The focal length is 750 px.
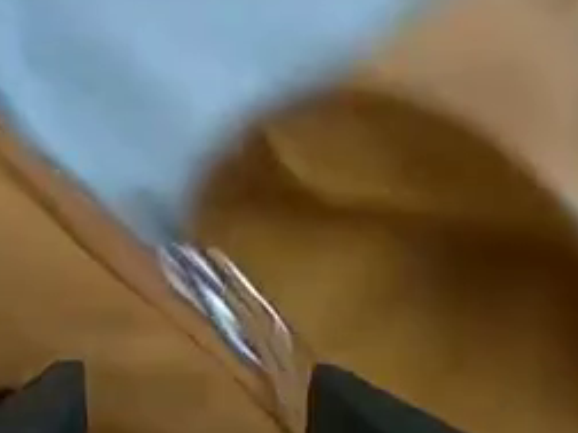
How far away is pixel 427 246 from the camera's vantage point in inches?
7.34

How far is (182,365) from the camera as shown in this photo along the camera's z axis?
142mm

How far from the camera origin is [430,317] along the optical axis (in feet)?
0.597

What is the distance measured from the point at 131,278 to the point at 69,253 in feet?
0.046

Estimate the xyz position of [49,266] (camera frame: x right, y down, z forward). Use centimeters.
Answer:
(-4.8, 1.0, 14.2)

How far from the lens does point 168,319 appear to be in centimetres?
14.0

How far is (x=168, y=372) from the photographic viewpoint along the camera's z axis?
143 mm

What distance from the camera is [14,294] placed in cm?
14.3

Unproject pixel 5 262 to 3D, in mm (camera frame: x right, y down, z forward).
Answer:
(-57, 9, 143)

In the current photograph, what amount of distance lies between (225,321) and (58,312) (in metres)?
0.034

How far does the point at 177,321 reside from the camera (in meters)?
0.140

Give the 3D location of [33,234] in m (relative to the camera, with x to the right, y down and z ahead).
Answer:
(-0.051, 0.003, 0.142)

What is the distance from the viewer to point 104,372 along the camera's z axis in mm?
145

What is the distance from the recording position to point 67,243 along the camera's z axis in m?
0.141
